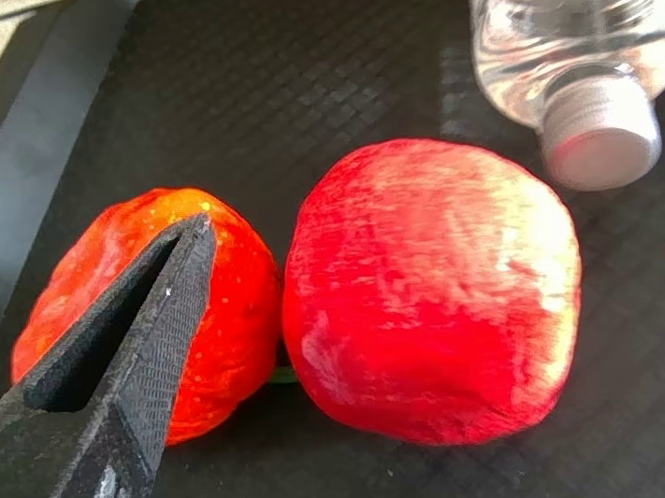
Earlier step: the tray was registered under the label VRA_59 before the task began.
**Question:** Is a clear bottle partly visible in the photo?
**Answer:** Yes, it is.

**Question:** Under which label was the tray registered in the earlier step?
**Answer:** VRA_59

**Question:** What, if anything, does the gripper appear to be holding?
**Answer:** The gripper does not appear to be holding anything, although its jaws are in front of the orange-red fruit.

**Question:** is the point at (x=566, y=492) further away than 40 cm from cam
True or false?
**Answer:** False

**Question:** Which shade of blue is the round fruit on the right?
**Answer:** It is red, not blue.

